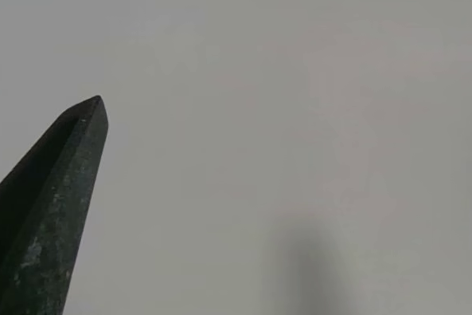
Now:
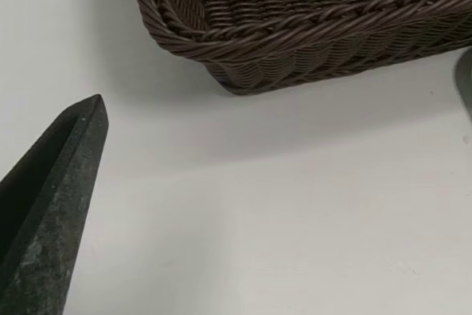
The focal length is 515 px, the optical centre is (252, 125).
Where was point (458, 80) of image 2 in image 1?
out of view
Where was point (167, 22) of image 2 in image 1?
out of view
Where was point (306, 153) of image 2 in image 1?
out of view
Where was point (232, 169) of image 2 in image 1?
out of view
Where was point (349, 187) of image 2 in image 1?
out of view
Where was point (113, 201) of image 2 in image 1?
out of view
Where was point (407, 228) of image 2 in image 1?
out of view
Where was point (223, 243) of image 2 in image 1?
out of view
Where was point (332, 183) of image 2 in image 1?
out of view
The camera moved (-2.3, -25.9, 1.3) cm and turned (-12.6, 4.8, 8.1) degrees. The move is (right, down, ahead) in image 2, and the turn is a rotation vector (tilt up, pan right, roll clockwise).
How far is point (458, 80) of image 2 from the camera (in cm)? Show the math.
In image 1: out of view, so can't triangulate
Depth by eye ≈ 35.5 cm
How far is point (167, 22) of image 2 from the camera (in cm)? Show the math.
In image 1: out of view, so can't triangulate
Depth by eye ≈ 26.9 cm
